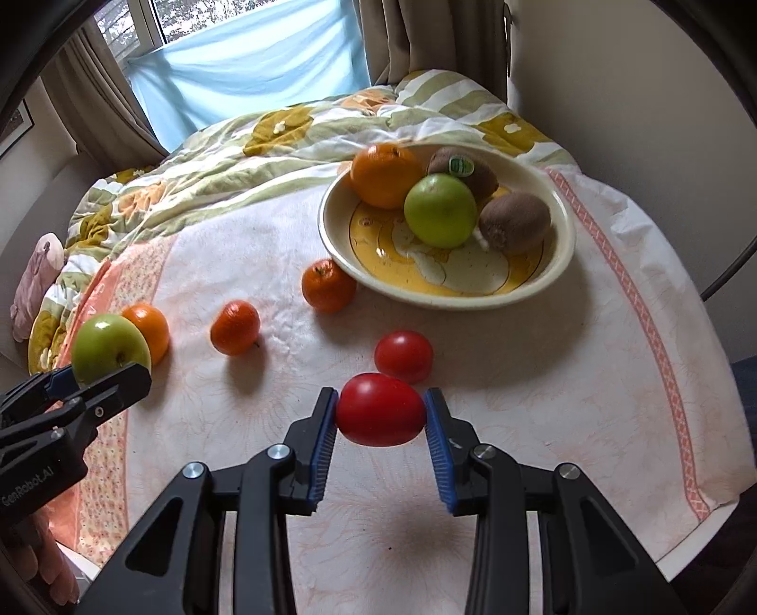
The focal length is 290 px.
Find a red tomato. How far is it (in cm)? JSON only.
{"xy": [379, 410], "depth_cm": 10.2}
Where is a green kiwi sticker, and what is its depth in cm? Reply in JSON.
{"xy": [461, 167], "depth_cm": 20.5}
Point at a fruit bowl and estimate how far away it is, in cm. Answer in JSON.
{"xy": [372, 242], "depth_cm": 22.3}
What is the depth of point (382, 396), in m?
0.104
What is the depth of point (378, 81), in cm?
90.8
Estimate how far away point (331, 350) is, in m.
0.188
